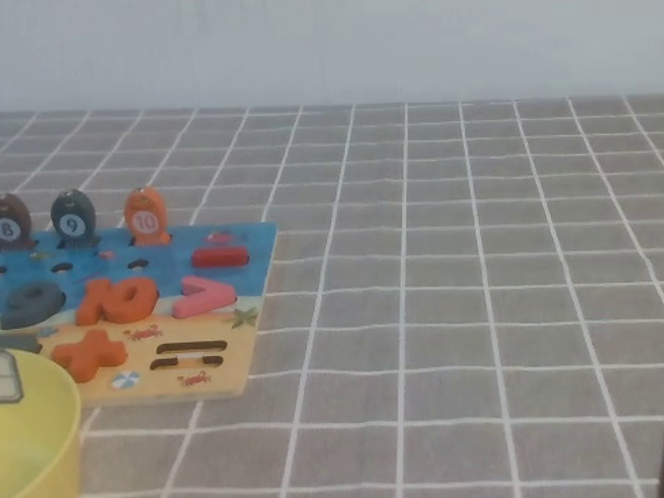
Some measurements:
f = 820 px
(1) Looking at the picture, what's the actual width of the pink block?
A: 1.4cm
B: 5.6cm
C: 0.7cm
D: 2.8cm
Solution: D: 2.8cm
(2) The yellow bowl is how far from the camera?
A: 109.0cm
B: 62.4cm
C: 20.5cm
D: 35.8cm
Solution: D: 35.8cm
